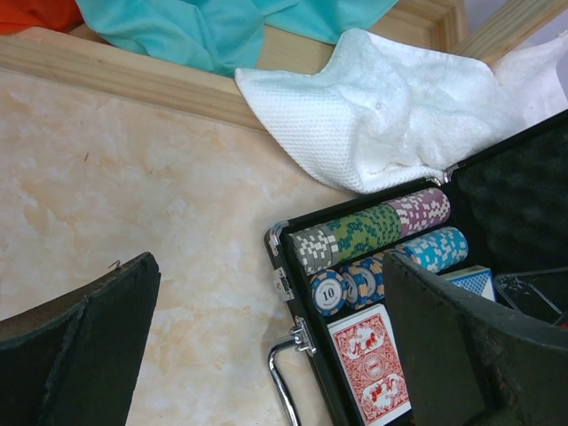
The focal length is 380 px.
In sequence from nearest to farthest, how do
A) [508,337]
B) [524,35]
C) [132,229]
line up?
[508,337], [132,229], [524,35]

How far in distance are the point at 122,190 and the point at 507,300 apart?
35.9 cm

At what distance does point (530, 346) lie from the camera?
0.219ft

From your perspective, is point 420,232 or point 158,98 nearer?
point 158,98

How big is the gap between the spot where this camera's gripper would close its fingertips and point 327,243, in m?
0.189

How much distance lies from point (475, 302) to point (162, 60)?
1.021 ft

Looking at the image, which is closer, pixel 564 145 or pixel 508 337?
pixel 508 337

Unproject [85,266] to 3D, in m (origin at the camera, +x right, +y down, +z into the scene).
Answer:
(-0.161, 0.044, 0.304)

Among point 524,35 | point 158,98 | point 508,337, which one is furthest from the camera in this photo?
point 524,35

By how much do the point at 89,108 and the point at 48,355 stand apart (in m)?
0.326

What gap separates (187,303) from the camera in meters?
0.324

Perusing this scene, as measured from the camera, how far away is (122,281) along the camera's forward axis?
110 millimetres

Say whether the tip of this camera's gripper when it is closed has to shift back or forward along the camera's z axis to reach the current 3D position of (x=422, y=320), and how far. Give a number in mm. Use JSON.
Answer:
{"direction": "back", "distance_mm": 38}

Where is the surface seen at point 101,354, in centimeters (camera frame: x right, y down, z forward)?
(-4.7, 3.7, 9.7)

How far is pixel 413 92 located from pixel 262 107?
0.161 metres

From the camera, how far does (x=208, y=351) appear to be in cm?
31.9

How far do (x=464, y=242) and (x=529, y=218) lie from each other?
0.197 feet

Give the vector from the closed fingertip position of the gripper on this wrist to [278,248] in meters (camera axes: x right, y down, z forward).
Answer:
(0.000, 0.012, 0.182)

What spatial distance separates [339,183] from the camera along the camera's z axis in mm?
386

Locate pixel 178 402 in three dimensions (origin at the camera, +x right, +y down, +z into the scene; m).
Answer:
(-0.084, 0.150, 0.299)

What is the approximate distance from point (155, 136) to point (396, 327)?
0.977ft

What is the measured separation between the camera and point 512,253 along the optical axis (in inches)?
15.22

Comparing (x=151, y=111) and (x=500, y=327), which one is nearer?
(x=500, y=327)

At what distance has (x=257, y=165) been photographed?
15.25 inches

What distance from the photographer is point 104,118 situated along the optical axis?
1.134 feet

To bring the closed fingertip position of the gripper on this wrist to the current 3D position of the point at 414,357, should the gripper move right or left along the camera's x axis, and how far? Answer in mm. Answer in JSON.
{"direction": "right", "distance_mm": 45}

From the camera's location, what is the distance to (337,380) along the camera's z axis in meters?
0.313
